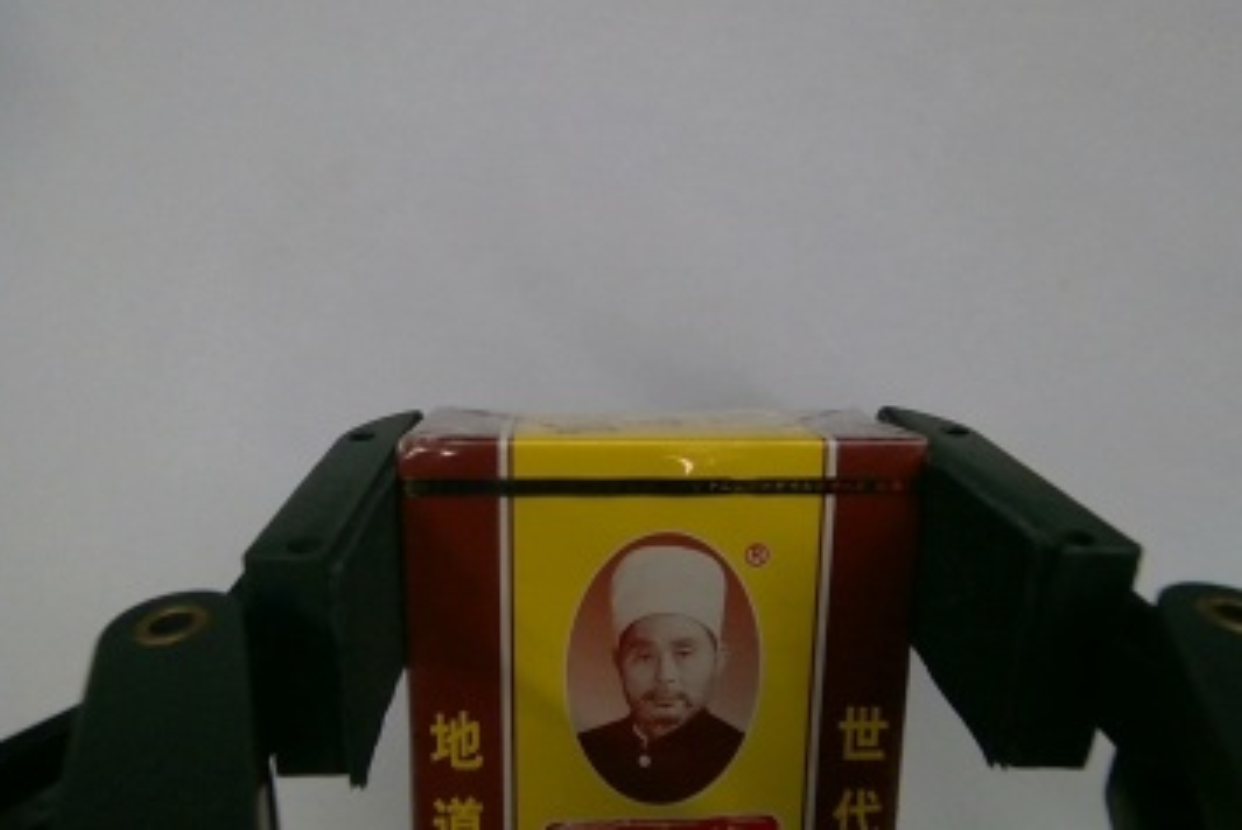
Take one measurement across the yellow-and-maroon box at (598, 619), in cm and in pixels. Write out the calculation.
Physical size ≈ 5.3 cm
Edge pixels: (411, 619), (907, 619)
Size in pixels = 907 - 411 = 496 px
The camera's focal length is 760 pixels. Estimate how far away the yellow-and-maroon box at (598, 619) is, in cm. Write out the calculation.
Distance = focal length * physical size / size in pixels = 760 * 5.3 / 496 = 8.1 cm
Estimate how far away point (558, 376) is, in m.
0.179
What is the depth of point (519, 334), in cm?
18.3
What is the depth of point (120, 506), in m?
0.166
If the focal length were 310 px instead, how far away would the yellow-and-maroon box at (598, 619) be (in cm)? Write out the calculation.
Distance = focal length * physical size / size in pixels = 310 * 5.3 / 496 = 3.3 cm
